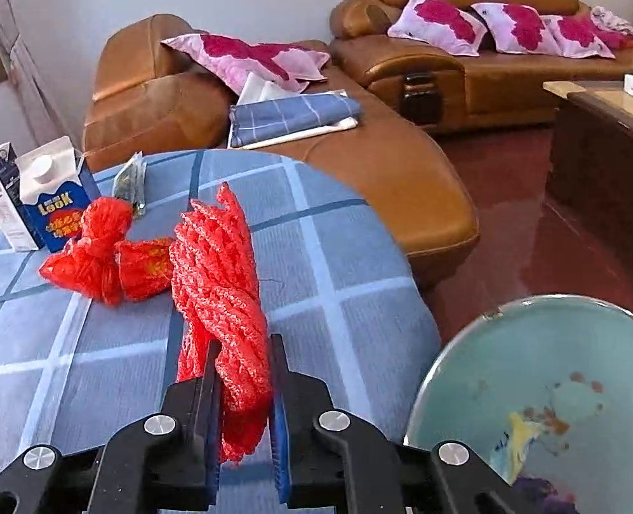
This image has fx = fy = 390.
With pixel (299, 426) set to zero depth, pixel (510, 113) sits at 1.64m.
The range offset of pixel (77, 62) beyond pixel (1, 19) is 0.54m.
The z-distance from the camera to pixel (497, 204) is 1.37m.
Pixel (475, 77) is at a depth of 1.59m.
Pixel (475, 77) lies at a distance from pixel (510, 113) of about 0.30m.
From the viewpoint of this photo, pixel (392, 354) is 0.21m away.
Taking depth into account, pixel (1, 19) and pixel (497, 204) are 2.79m apart.
